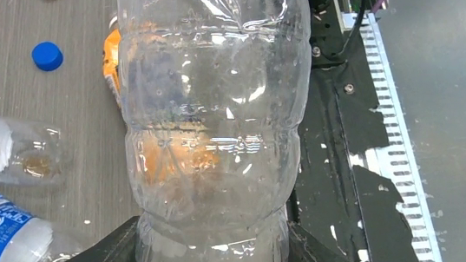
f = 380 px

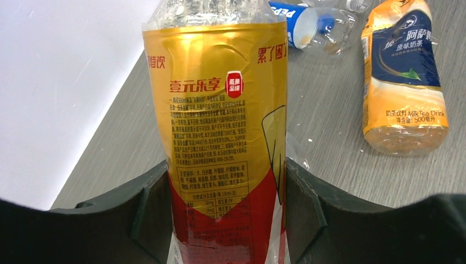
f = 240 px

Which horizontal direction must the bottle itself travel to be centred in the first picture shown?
Right
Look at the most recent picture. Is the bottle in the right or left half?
Right
